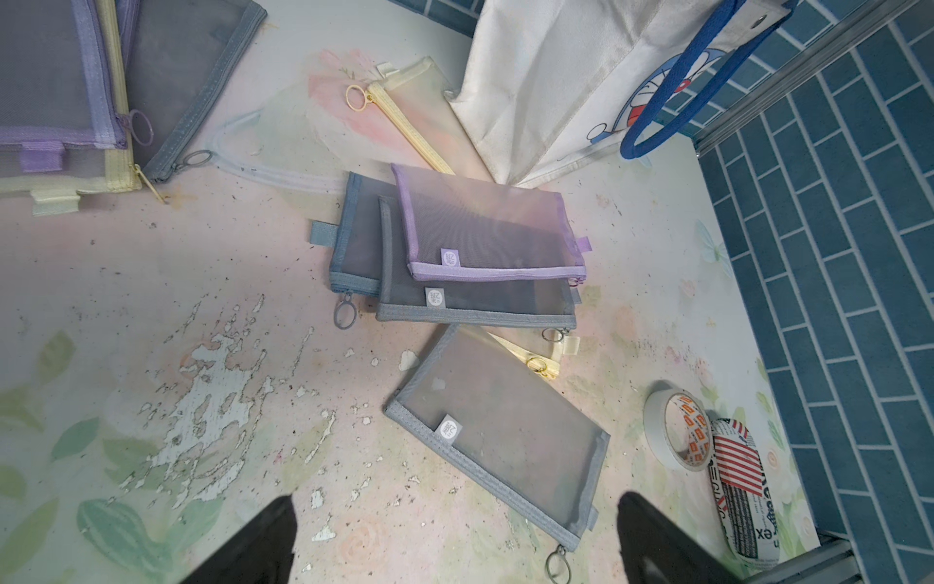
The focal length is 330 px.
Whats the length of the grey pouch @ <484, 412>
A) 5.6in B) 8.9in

B)

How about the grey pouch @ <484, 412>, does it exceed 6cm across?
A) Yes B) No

A)

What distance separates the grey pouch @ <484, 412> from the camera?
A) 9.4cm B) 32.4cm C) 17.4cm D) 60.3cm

B)

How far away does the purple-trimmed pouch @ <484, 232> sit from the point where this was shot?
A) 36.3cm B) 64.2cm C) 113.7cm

A)

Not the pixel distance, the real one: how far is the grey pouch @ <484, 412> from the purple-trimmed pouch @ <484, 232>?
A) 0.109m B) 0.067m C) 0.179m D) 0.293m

C)

